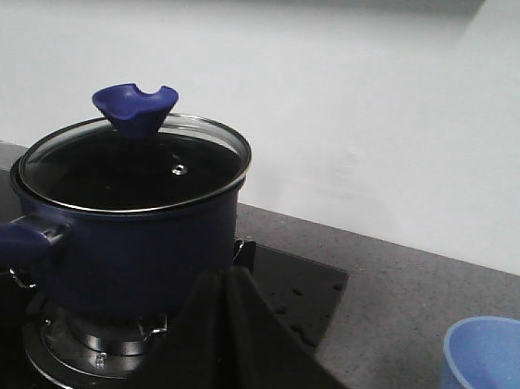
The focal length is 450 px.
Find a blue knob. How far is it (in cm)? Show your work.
Position in the image: (136, 108)
Opposite edges: (100, 111), (170, 111)
Size in the image = 170 − 100 = 70 px
Actual size ≈ 5.0 cm
Depth = focal length × actual size ÷ size in the image = 450 × 5.0 ÷ 70 = 32.1 cm
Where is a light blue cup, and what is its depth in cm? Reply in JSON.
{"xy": [483, 366], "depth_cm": 26.1}
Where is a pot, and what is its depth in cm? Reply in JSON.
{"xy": [142, 246], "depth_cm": 27.9}
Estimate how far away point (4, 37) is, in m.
0.717
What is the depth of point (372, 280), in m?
0.484
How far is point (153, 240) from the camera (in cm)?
27.9
